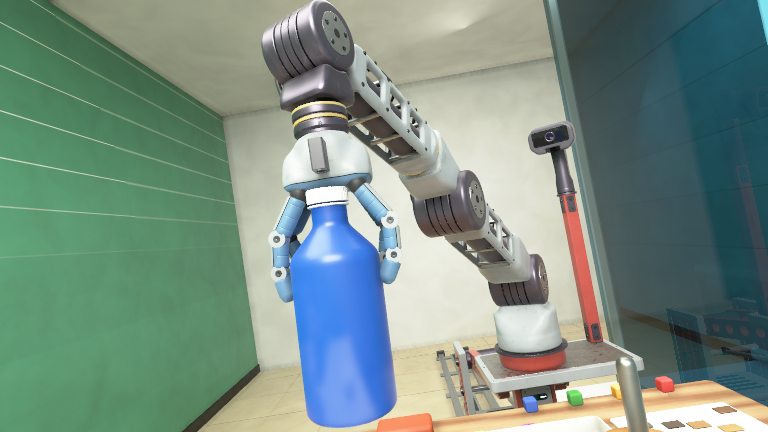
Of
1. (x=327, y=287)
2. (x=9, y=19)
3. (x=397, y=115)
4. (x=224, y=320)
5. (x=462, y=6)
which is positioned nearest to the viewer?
(x=327, y=287)

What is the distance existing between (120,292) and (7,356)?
2.371 ft

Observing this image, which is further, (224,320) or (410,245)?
(410,245)

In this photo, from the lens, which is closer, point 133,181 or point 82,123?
point 82,123

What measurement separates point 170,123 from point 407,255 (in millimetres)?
2436

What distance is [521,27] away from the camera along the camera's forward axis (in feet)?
11.300

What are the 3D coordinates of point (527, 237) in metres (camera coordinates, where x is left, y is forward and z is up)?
(-1.452, 4.127, -0.217)

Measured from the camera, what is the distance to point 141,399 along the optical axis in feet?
7.912

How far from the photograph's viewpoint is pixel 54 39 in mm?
2211

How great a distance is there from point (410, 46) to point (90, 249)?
273.0cm

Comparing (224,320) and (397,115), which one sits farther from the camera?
(224,320)

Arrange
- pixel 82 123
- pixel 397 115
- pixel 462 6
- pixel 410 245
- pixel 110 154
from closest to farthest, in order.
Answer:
pixel 397 115, pixel 82 123, pixel 110 154, pixel 462 6, pixel 410 245

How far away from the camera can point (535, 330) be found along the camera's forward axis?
95.9 cm

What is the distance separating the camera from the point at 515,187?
415.7cm

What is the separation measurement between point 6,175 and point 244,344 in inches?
101.89

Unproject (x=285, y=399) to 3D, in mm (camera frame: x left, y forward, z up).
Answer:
(786, 3255, -1464)

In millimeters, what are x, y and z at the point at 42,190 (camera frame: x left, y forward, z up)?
(1654, 1976, 124)

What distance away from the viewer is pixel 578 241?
1.089 meters

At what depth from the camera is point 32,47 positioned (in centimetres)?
205.9

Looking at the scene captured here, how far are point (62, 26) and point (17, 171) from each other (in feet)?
3.170

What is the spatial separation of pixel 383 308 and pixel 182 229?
3.196 metres

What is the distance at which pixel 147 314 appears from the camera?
8.511 feet

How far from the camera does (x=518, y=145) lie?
4.177m
